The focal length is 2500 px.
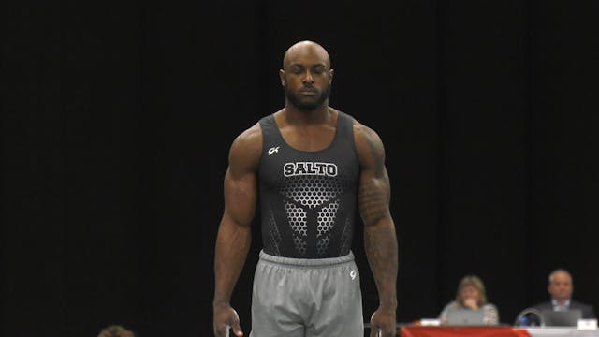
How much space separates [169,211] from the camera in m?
19.0

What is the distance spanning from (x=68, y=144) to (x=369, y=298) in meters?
2.75

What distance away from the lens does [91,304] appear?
61.4ft

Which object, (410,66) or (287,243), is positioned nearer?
(287,243)

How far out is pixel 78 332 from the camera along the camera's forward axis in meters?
18.6

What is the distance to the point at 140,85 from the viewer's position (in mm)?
18656

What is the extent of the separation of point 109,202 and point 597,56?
4318 millimetres

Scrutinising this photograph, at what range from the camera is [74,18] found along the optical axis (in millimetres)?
18500

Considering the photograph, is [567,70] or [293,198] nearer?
[293,198]

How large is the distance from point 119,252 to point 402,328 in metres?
4.57

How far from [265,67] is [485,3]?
2033 millimetres

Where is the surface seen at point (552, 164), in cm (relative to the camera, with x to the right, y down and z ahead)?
(210, -3, 2072)

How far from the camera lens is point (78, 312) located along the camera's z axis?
18.7 meters

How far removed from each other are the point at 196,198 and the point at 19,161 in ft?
4.91

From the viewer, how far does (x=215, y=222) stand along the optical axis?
63.2ft

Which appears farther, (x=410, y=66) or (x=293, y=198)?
(x=410, y=66)

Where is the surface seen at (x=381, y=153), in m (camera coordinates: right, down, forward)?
(0.31, -0.06, 9.32)

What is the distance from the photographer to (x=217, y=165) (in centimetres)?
1916

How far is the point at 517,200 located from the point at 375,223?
11311 millimetres

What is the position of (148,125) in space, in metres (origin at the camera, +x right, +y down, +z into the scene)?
(-1.14, -0.32, 18.78)

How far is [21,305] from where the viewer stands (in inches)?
730
